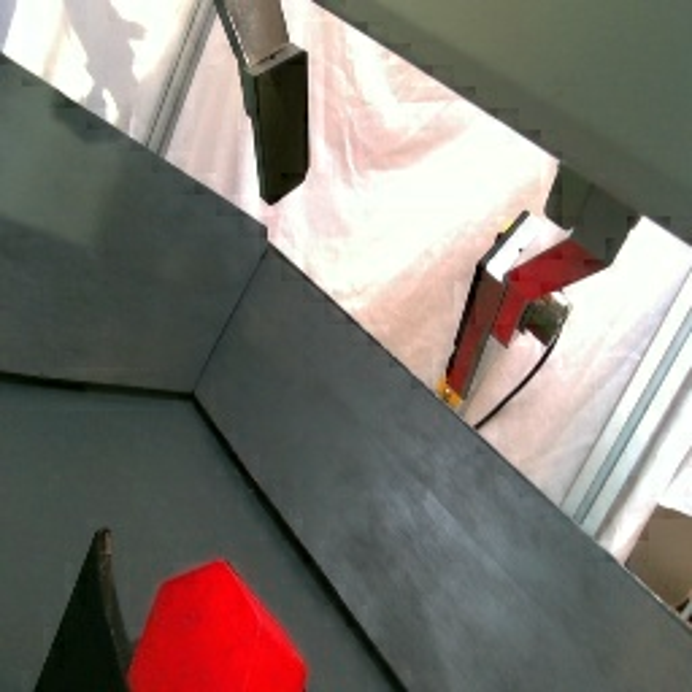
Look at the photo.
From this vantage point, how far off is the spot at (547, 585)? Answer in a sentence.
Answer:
The spot at (547, 585) sits about 0.373 m away.
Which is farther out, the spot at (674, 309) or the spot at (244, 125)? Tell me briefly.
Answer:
The spot at (244, 125), I'd say.
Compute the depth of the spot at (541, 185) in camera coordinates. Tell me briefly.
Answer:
Maybe 0.533 m.
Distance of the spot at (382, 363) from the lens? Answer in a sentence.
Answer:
It's roughly 0.507 m from the lens.
